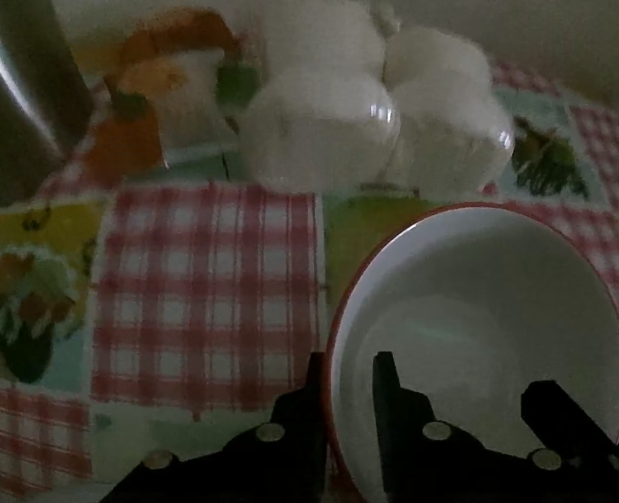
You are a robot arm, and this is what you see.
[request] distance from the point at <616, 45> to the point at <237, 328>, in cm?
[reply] 50
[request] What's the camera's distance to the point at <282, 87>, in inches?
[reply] 6
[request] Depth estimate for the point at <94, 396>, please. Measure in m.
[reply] 0.15
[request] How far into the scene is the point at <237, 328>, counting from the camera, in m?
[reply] 0.17
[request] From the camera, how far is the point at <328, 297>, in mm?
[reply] 182
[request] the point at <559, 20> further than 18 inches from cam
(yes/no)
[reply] No.
